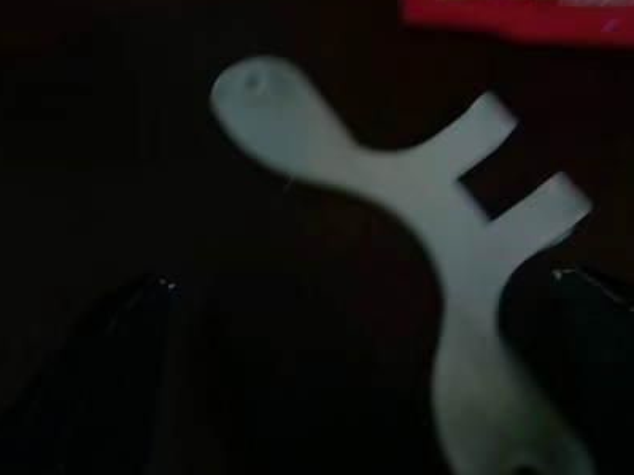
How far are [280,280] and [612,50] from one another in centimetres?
8.8

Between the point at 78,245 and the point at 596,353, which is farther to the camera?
the point at 78,245

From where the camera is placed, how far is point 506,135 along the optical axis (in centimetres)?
13.3

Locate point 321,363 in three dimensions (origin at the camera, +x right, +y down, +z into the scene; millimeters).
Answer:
(1, 23, 119)

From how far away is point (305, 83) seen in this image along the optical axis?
144 millimetres

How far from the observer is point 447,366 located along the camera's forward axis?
11.6cm

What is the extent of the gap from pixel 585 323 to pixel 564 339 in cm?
1.2

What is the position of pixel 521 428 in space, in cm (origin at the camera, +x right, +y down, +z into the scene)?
(3.4, 3.2, 11.0)

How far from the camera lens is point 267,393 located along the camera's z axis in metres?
0.116

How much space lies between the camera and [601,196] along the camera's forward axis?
125 millimetres

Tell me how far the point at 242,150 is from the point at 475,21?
0.059 m

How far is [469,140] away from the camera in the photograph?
0.133 metres

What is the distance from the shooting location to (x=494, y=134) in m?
0.134

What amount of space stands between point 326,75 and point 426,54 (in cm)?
2.3

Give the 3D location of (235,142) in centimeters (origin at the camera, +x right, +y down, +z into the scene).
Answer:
(-1.8, -2.1, 14.0)

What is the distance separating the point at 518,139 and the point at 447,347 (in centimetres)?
4.6

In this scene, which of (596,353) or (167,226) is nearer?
(596,353)

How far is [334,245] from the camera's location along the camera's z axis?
0.129 metres

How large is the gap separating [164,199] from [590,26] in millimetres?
99

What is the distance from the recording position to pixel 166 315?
0.120 m
